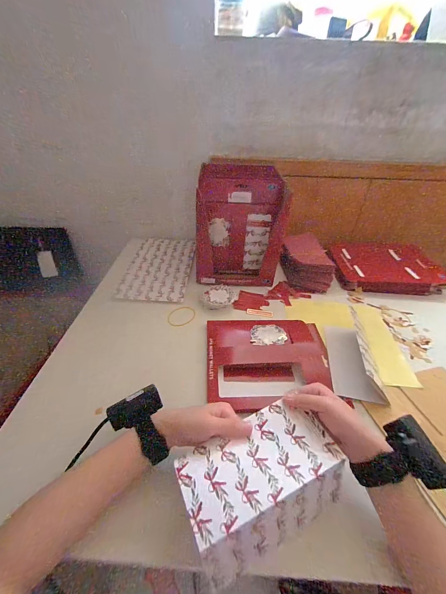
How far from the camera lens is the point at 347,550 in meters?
0.29

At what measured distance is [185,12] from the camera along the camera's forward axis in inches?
22.08

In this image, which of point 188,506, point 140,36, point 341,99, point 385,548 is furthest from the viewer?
point 341,99

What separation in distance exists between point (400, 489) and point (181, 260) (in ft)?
2.10

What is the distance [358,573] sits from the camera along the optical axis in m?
0.28

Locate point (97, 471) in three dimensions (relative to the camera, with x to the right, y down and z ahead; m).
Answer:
(-0.152, 0.211, 0.306)

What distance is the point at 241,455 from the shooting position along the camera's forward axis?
0.29 meters

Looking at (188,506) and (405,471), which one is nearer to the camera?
(188,506)

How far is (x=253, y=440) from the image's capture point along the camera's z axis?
0.30 m

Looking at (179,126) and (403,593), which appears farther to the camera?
(179,126)

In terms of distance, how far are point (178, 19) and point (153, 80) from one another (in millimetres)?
127

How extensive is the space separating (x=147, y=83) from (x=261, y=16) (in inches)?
22.08

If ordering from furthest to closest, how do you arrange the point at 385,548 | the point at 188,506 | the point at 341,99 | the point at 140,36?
the point at 341,99, the point at 140,36, the point at 385,548, the point at 188,506

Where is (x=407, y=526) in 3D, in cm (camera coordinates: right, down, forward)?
(19.5, 24.3, 27.9)

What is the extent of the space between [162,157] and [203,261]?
354mm

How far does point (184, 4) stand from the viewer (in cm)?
55.2

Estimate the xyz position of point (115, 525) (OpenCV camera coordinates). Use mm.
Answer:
(-122, 260, 290)

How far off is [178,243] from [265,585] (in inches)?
29.71

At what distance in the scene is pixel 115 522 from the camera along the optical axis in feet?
0.96

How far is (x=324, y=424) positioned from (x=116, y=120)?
82.1cm

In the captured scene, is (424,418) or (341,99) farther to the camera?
(341,99)

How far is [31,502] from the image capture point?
27.1 centimetres

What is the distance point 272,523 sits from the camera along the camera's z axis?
0.896 ft
